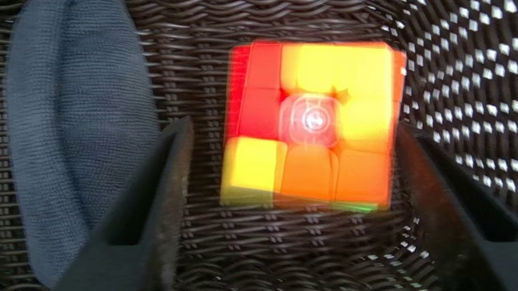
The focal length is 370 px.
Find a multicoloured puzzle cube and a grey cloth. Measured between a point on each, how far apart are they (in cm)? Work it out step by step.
Multicoloured puzzle cube: pixel (314, 92), depth: about 13.5 cm
Grey cloth: pixel (83, 121), depth: about 13.5 cm
Offset in the image plane: about 8.6 cm
Depth offset = 13.5 - 13.5 = 0.0 cm
Straight-line distance = sqrt(offset in the image plane^2 + depth offset^2) = sqrt(8.6^2 + 0.0^2) = 8.6 cm
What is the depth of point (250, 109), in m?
0.133
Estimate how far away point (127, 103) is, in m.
0.144
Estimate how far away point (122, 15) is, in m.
0.147
